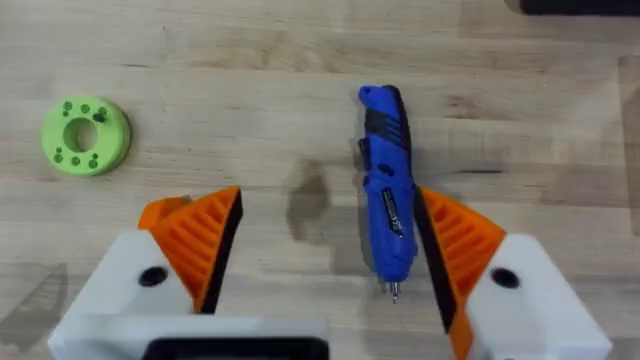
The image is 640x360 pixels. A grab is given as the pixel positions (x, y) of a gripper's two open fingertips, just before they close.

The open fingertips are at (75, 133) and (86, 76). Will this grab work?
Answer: No

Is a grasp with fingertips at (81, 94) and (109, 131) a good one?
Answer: No

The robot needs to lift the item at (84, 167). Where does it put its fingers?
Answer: [[90, 136], [100, 90]]

